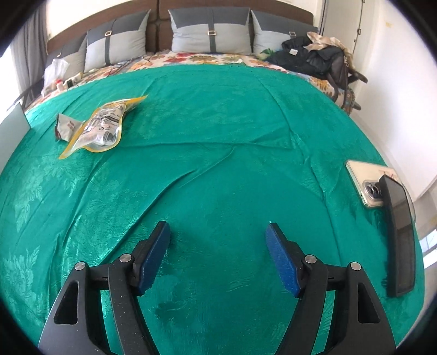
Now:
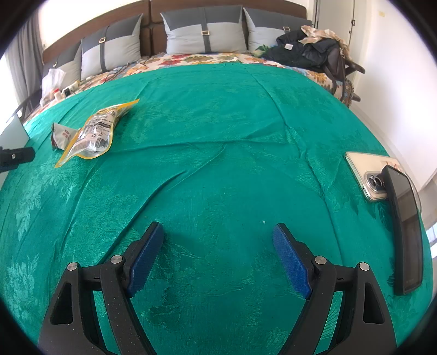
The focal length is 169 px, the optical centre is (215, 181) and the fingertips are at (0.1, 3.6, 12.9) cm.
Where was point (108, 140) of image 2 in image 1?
[116, 134]
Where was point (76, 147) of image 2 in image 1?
[82, 139]
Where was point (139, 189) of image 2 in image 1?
[148, 185]
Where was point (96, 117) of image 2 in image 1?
[103, 110]
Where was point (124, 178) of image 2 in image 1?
[133, 174]
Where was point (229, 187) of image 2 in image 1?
[237, 188]
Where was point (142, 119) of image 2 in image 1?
[150, 116]
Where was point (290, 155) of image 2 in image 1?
[294, 160]
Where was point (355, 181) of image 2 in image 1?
[354, 188]
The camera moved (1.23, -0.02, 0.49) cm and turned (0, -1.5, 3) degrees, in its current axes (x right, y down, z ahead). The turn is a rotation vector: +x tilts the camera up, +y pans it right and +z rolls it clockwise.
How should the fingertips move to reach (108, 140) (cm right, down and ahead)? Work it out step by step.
Same point in image 1: (116, 134)
Lens distortion: too large to triangulate
Estimated depth ≈ 16.8 cm
Right of the camera ≈ -12.9 cm
Down from the camera ≈ -5.0 cm
From the fingertips = (right, down, depth) - fingertips = (-12.9, -5.0, 16.8) - (0.1, 3.6, 12.9) = (-13.0, -8.6, 3.9) cm
Between the fingers? no
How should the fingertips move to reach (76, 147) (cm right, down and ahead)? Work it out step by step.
Same point in image 1: (82, 139)
Lens distortion: too large to triangulate
Estimated depth ≈ 15.8 cm
Right of the camera ≈ -17.8 cm
Down from the camera ≈ -4.4 cm
From the fingertips = (right, down, depth) - fingertips = (-17.8, -4.4, 15.8) - (0.1, 3.6, 12.9) = (-17.9, -8.0, 2.9) cm
Between the fingers? no
